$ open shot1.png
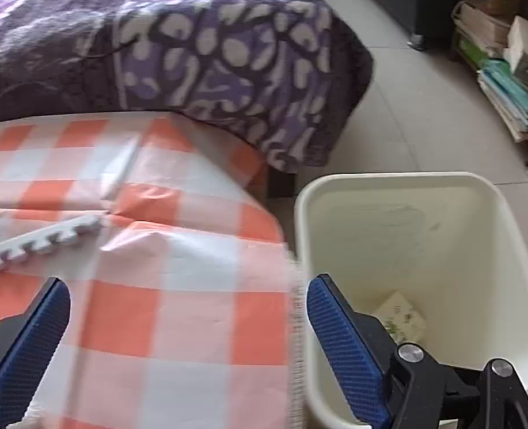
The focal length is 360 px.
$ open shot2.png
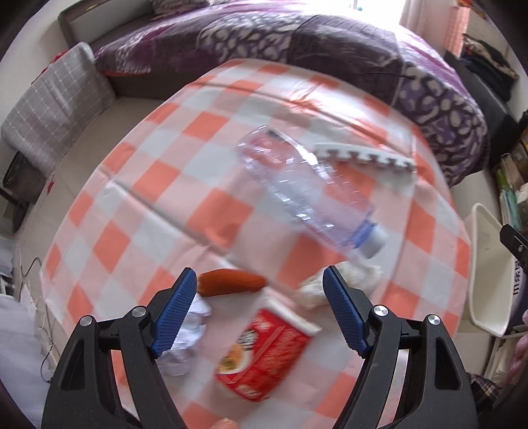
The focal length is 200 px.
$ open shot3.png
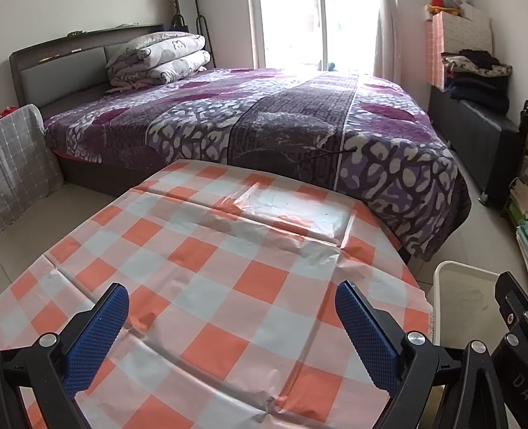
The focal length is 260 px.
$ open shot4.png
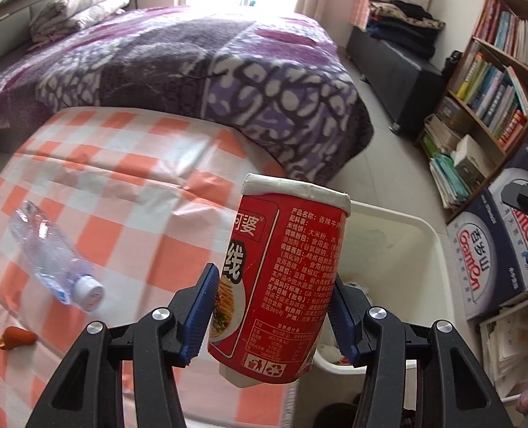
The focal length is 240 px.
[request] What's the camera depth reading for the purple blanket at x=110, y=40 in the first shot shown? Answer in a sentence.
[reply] The scene depth at the purple blanket at x=110, y=40 in the first shot shown is 38.8 cm.
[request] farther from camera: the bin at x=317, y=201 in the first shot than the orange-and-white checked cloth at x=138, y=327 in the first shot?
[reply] yes
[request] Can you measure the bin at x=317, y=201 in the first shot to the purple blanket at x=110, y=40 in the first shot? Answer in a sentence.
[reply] The straight-line distance between the bin at x=317, y=201 in the first shot and the purple blanket at x=110, y=40 in the first shot is 33.0 cm.
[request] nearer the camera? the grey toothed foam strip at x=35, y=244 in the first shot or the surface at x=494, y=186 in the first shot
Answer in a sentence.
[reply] In the comparison between the grey toothed foam strip at x=35, y=244 in the first shot and the surface at x=494, y=186 in the first shot, the closer to the camera is the grey toothed foam strip at x=35, y=244 in the first shot.
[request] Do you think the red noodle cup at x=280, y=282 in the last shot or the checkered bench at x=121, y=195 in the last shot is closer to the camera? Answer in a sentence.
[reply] For the red noodle cup at x=280, y=282 in the last shot versus the checkered bench at x=121, y=195 in the last shot, closer to the camera is the red noodle cup.
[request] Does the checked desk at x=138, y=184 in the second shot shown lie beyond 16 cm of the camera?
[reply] yes
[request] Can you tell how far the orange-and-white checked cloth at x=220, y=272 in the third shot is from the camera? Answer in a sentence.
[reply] The picture puts the orange-and-white checked cloth at x=220, y=272 in the third shot at a depth of 34.5 cm.
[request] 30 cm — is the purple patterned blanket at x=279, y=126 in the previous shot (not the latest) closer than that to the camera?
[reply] no
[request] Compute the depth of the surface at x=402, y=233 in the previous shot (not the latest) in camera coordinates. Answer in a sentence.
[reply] The scene depth at the surface at x=402, y=233 in the previous shot (not the latest) is 50.5 cm.
